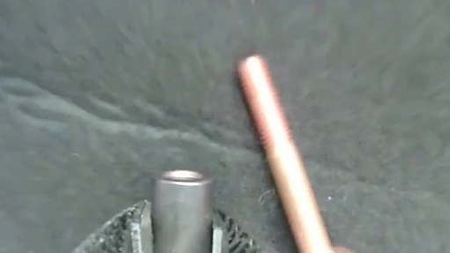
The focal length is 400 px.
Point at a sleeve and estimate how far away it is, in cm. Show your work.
Pixel: (182, 235)
Edge pixels: (153, 235), (211, 235)
Size in the image = 211 - 153 = 58 px
Actual size: about 1.7 cm
Distance = focal length * actual size / size in the image = 400 * 1.7 / 58 = 11.7 cm
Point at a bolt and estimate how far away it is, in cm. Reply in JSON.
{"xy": [288, 180], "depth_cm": 12.4}
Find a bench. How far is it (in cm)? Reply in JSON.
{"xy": [41, 55], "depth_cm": 13.5}
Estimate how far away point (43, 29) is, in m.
0.132
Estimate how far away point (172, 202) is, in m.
0.116
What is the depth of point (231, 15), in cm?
12.1
